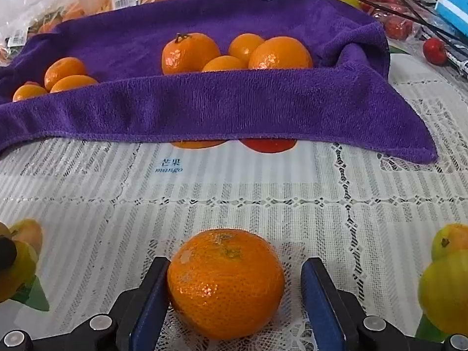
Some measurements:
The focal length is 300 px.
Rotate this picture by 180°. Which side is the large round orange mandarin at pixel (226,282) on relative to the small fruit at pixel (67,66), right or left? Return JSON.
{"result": "left"}
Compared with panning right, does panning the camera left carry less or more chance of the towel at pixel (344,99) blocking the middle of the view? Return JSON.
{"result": "less"}
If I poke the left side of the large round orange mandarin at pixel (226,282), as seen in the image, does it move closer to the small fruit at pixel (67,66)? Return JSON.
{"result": "no"}
